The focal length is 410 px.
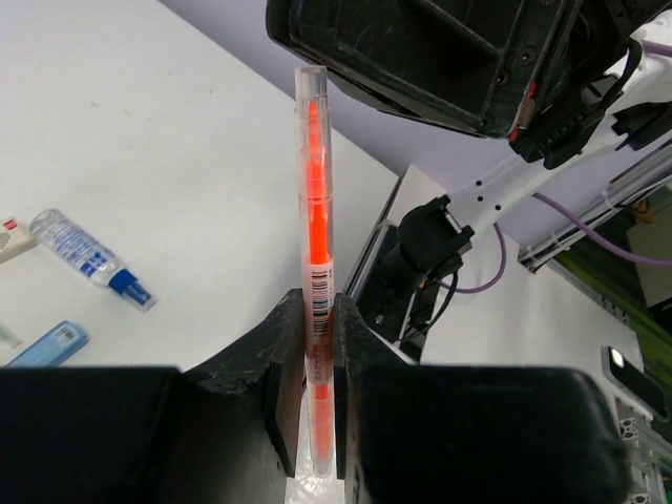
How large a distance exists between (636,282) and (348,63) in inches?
146.31

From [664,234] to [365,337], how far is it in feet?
12.263

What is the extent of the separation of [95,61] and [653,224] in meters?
3.723

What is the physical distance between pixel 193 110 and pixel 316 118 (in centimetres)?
56.1

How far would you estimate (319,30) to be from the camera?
0.297ft

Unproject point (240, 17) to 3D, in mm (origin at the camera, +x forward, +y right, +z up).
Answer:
(708, -165, 413)

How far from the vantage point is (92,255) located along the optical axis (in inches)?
15.48

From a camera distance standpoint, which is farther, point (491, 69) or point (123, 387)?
point (491, 69)

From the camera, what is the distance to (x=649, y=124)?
1.351ft

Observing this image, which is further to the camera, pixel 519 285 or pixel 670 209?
pixel 670 209

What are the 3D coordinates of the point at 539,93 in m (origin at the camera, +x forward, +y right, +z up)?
(0.144, 0.072, 0.057)

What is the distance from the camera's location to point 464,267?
0.705m

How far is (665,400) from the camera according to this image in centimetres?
76.3

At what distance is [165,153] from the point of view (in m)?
0.533

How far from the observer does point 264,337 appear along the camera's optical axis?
97 mm

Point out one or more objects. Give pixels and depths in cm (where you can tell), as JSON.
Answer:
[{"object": "clear spray bottle", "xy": [89, 255]}, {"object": "thin orange pen", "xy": [313, 189], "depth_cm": 11.5}]

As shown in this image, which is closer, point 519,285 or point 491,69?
point 491,69

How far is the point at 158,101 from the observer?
1.893 ft
